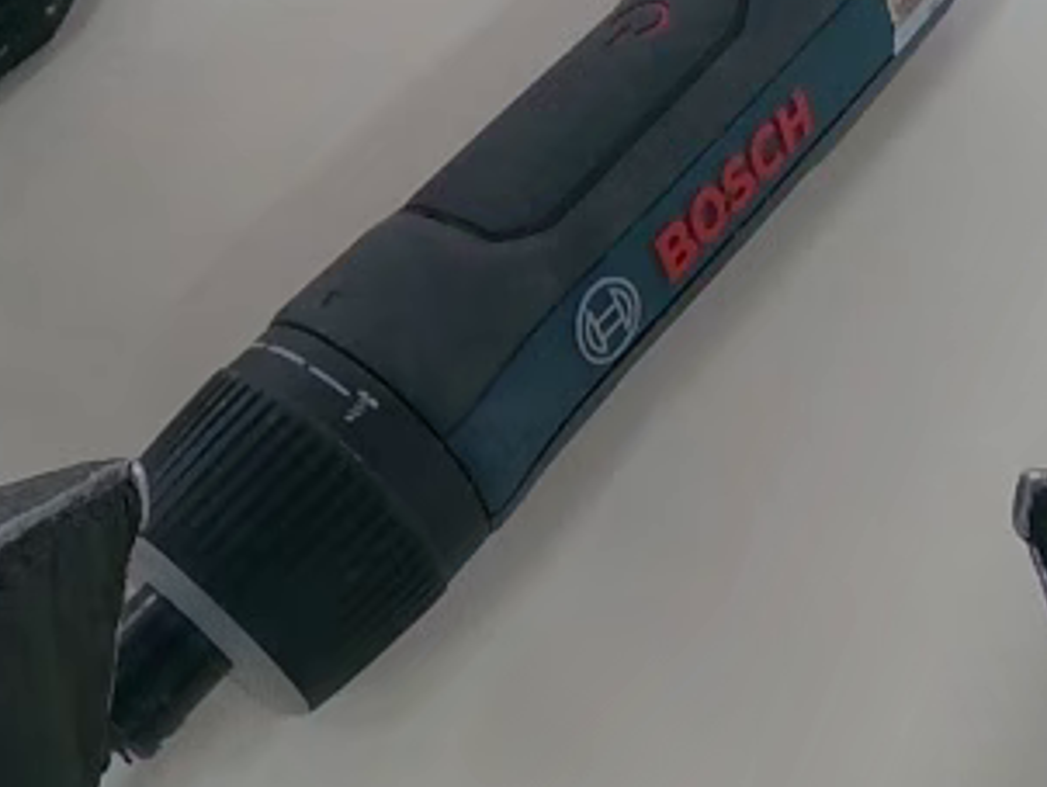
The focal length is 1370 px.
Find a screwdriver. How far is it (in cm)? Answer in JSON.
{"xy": [338, 473], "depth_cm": 15.2}
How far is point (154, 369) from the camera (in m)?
0.19
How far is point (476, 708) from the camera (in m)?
0.17
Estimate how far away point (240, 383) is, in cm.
15.8
